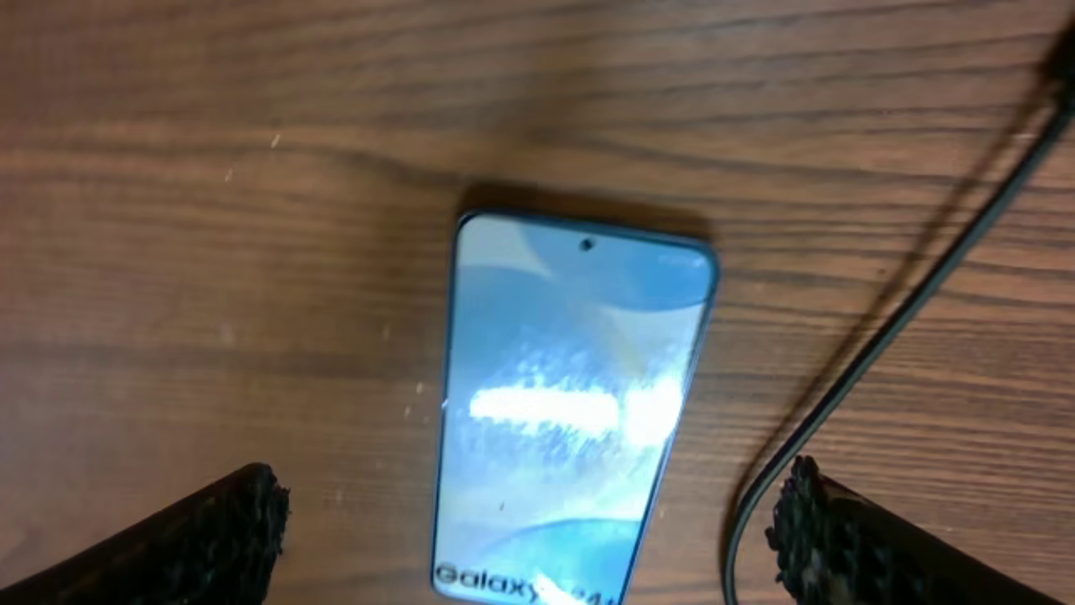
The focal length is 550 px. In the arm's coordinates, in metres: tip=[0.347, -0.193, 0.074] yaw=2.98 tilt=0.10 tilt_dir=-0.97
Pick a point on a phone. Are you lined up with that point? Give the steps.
Phone: at (580, 294)
Where the gripper would land: (552, 326)
Error right in the image: about 0.007 m
Error up in the image: about 0.010 m
Image right, in the arm's axes = (cos(yaw), sin(yaw)) = (cos(2.98), sin(2.98)) = (-0.987, 0.161)
Image up, in the arm's axes = (-sin(yaw), cos(yaw)) = (-0.161, -0.987)
Move = error right * image right + error up * image up = 0.007 * (-0.987, 0.161) + 0.010 * (-0.161, -0.987) = (-0.009, -0.009) m
New position = tip + move = (0.347, -0.193) + (-0.009, -0.009) = (0.338, -0.202) m
Length of the move = sqrt((-0.009)^2 + (-0.009)^2) = 0.013 m
Lined up (within 0.02 m)? 0.013 < 0.02, so yes
